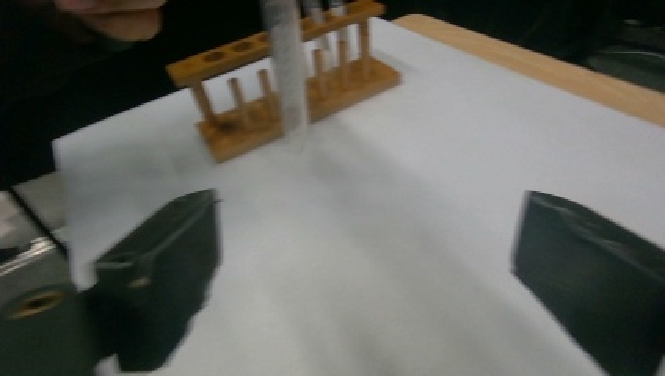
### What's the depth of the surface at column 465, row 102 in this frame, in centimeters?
37.9 cm

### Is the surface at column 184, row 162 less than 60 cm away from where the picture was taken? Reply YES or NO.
YES

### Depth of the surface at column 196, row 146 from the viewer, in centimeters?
37.8 cm

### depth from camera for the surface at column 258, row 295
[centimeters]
24.4 cm

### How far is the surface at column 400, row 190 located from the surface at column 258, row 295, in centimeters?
14.7 cm

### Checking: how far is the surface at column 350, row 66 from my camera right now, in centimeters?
42.4 cm

